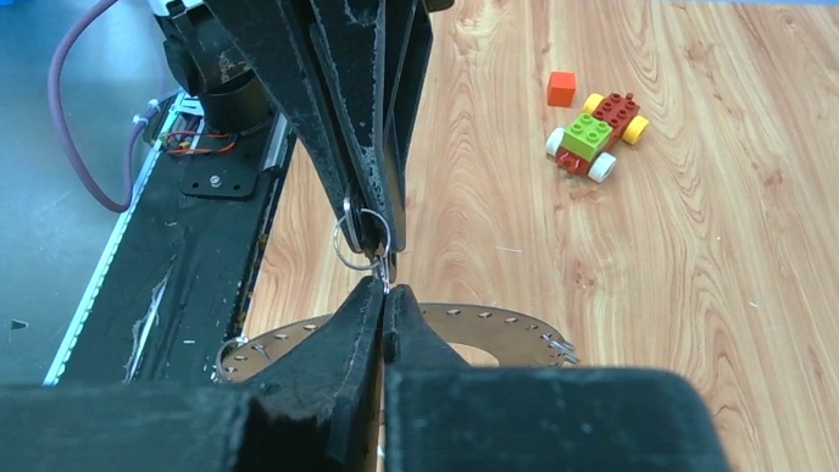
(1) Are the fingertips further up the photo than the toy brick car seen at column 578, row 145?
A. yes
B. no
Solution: B
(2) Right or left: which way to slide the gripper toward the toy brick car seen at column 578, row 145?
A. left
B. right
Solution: B
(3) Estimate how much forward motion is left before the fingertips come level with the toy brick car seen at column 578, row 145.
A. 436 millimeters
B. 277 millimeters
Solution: B
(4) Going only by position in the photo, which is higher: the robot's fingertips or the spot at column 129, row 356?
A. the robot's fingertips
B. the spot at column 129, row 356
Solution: A
